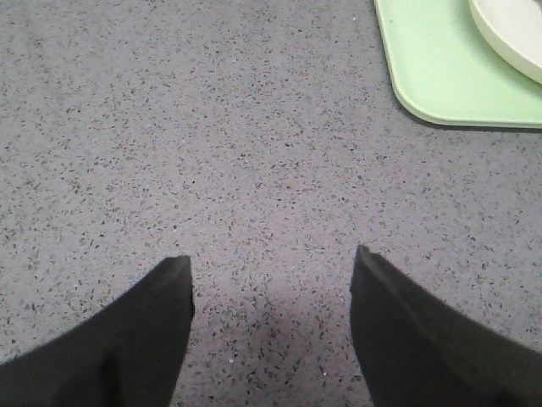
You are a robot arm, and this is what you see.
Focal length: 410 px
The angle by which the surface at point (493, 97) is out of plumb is 90 deg.
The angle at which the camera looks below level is 61 deg.
